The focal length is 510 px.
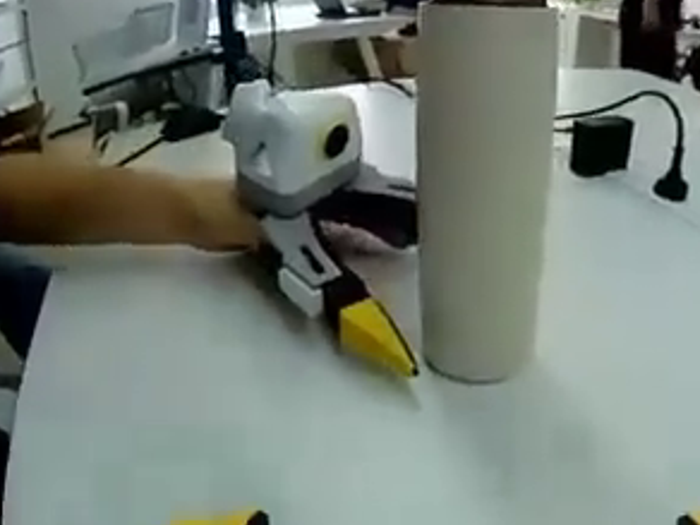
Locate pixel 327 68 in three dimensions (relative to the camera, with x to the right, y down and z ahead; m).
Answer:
(-0.162, -1.066, 2.661)

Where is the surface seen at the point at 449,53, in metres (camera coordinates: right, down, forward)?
(0.036, -0.082, 0.184)

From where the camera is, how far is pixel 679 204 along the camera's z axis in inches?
16.62

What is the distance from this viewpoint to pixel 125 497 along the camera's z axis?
22.1 centimetres

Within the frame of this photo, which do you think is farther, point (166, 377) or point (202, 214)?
point (202, 214)

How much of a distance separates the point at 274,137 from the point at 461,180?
0.446 ft

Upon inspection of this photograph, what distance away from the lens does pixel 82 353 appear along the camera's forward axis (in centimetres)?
32.1

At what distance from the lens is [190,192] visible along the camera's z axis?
376mm

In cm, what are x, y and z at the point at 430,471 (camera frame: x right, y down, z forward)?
(3.5, 9.8, 22.2)

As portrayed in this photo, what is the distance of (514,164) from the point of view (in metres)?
0.201

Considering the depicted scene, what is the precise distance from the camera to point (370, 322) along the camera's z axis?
271 mm

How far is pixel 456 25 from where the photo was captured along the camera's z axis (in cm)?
17.6

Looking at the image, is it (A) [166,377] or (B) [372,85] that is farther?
(B) [372,85]

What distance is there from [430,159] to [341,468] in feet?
0.492

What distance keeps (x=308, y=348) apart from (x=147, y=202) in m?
0.187

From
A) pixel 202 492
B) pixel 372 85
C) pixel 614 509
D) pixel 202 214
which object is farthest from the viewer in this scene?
pixel 372 85

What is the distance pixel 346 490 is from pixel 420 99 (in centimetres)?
17.9

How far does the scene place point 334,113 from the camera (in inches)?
11.92

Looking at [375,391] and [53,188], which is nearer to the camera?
[375,391]

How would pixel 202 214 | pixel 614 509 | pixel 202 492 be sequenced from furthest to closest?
pixel 202 214
pixel 202 492
pixel 614 509

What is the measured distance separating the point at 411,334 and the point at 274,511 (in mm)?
140

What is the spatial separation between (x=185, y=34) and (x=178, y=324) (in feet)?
2.669

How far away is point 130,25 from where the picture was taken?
2265 millimetres
